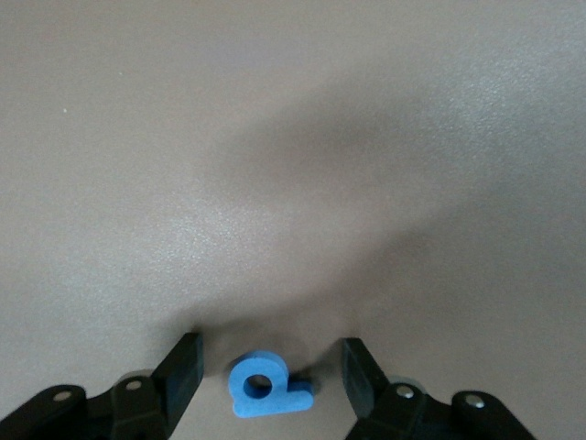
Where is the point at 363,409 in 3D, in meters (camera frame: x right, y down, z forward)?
(0.018, 0.049, 0.093)

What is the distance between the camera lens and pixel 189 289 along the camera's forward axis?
0.493 ft

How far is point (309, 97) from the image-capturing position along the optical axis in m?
0.143

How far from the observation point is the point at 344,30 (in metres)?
0.140

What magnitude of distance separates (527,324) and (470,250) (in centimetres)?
3.9

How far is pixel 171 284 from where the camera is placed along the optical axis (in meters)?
0.151

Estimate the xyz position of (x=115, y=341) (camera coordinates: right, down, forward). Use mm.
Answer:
(-78, 51, 153)

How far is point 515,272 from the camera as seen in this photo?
14.4 cm

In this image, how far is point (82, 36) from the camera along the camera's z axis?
0.145 meters

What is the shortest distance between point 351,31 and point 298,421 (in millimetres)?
164

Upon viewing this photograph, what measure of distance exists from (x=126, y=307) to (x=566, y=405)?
0.190 meters

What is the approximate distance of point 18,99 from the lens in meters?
0.147

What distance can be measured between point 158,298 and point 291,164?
0.080 m

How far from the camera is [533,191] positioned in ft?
0.464

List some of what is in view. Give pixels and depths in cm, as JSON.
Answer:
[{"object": "blue letter", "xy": [266, 388], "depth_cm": 15.1}]
